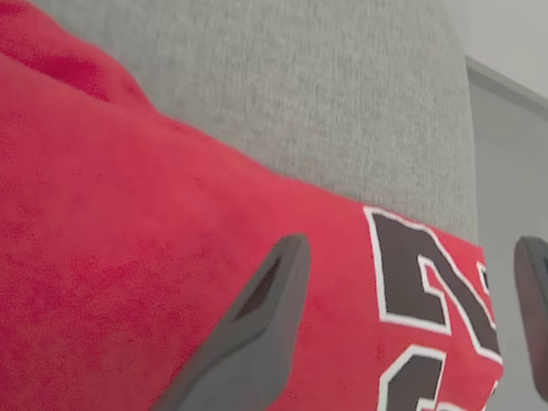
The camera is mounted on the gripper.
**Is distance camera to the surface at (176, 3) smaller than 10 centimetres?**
Nope.

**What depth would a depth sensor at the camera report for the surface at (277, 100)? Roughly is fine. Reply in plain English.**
The camera is separated from the surface at (277, 100) by 22 centimetres.

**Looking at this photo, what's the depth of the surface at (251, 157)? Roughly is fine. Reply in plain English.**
The camera sees the surface at (251, 157) at a depth of 21 centimetres.

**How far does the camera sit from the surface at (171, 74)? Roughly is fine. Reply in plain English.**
The camera's distance to the surface at (171, 74) comes out to 20 centimetres.

